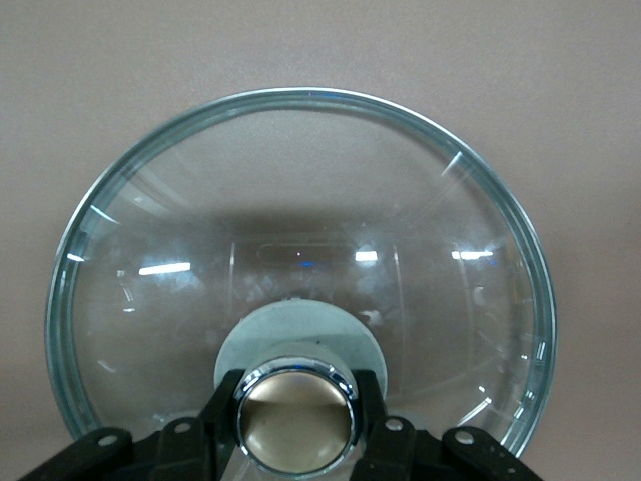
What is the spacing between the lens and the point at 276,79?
0.589ft

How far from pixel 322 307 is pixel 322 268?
4.2 cm

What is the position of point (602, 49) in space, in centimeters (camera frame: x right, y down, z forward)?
(13.5, -9.5, 18.7)

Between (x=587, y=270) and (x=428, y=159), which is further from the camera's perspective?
(x=587, y=270)

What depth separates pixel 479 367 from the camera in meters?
0.199

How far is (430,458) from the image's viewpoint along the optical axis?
10.7 cm

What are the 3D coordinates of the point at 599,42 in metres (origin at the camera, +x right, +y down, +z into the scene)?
(0.133, -0.098, 0.186)

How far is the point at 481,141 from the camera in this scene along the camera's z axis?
0.626 ft

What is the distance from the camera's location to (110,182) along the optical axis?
0.570 feet

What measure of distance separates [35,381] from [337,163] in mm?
188

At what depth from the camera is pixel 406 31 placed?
18.0cm

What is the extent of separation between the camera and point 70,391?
0.608ft

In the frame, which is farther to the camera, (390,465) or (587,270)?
(587,270)

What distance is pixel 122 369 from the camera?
0.629ft

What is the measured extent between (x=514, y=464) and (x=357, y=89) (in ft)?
0.518

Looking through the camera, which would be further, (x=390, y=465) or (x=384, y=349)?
(x=384, y=349)

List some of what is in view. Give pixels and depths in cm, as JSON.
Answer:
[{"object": "lid", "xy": [300, 200], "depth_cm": 18.4}]

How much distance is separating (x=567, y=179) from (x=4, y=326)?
29.2 centimetres
